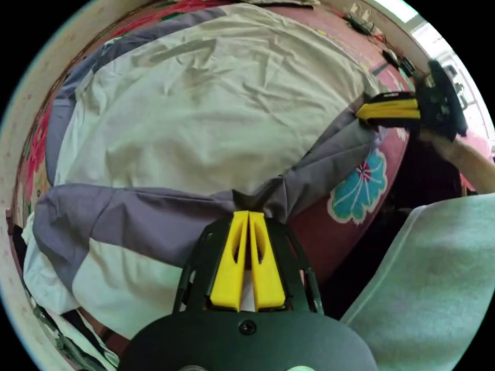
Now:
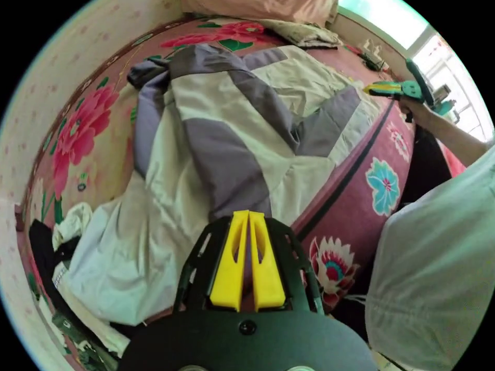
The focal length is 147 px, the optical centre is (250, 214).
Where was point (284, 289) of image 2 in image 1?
on the gripper
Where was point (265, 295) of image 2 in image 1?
on the gripper
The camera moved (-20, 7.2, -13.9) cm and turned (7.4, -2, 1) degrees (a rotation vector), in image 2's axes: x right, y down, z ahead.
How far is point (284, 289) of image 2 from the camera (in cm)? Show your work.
Match in image 1: it moves with the camera, so can't triangulate
Depth by eye ≈ 6.7 cm
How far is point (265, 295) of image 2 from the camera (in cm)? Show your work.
Match in image 1: it moves with the camera, so can't triangulate
Depth by eye ≈ 6.3 cm
